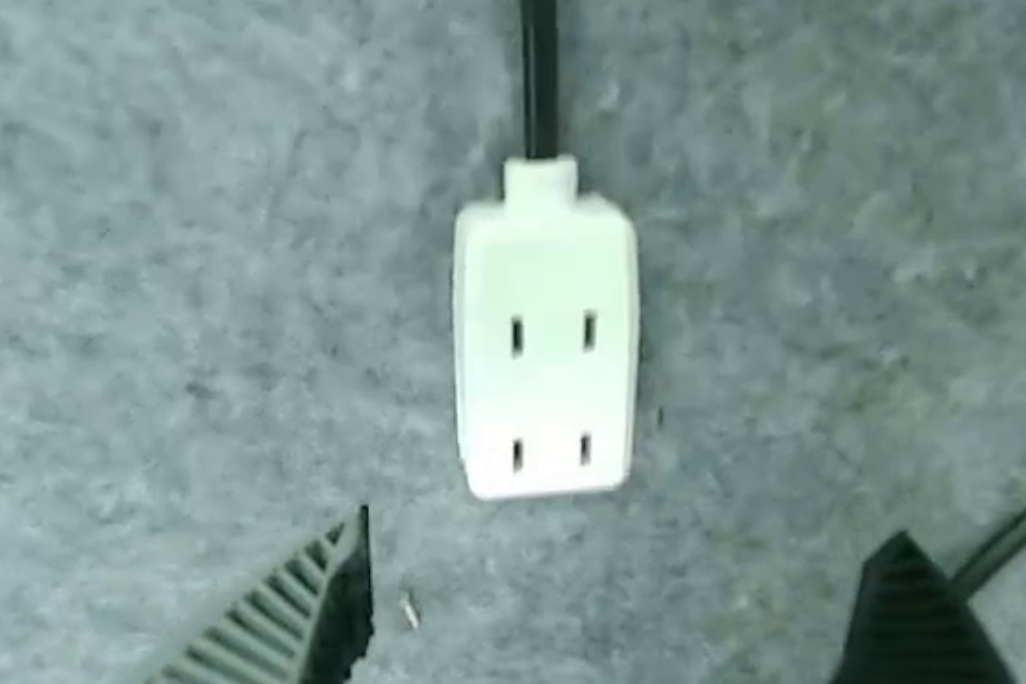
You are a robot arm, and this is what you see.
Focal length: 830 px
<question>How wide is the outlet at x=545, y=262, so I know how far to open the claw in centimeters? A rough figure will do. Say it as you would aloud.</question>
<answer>Three centimetres</answer>
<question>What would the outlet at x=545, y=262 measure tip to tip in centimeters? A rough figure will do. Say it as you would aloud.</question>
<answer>Six centimetres</answer>
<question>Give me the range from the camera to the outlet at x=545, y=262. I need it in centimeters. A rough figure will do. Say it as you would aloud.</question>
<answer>Thirteen centimetres</answer>
